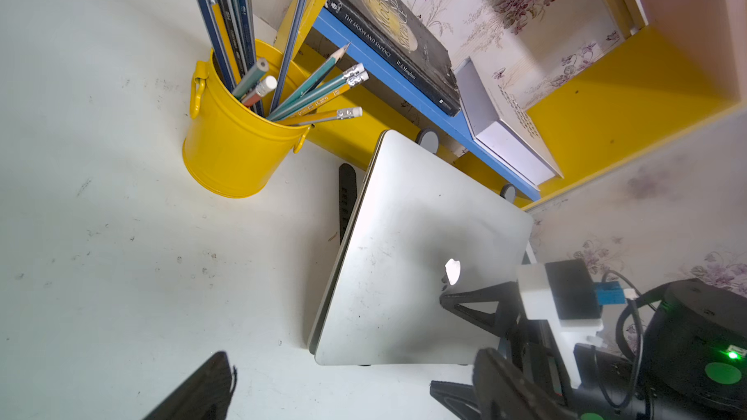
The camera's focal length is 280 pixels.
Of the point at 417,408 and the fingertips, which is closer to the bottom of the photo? the point at 417,408
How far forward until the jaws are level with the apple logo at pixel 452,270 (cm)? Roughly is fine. 19 cm
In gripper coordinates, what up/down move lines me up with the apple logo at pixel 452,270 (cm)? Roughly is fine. down: 12 cm
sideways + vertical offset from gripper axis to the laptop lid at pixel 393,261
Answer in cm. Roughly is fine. right: 4 cm and down: 8 cm
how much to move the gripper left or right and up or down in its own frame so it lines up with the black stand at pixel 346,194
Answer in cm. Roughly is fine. left: 1 cm and down: 8 cm
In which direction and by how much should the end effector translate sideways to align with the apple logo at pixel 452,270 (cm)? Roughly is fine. right: 11 cm
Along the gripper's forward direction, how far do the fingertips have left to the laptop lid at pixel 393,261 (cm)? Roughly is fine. 16 cm
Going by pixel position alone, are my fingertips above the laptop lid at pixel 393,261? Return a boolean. false
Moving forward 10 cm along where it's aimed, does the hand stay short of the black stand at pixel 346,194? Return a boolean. true
